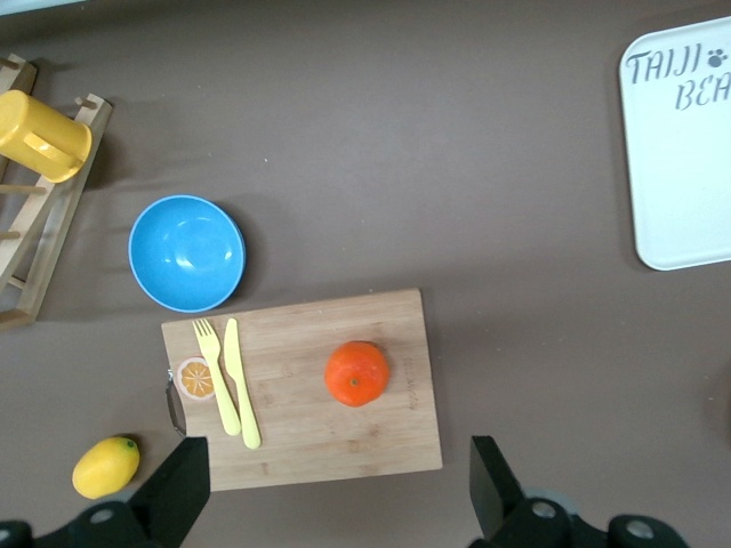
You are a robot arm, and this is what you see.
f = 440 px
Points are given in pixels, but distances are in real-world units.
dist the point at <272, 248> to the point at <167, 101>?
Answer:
21.8 centimeters.
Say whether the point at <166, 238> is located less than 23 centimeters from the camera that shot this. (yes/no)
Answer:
No.
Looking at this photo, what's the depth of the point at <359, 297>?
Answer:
54.0 centimeters.
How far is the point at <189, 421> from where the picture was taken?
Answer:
57.9 centimeters.
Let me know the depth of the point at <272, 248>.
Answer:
55.1 centimeters.
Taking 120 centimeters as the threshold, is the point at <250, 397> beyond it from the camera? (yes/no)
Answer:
No.
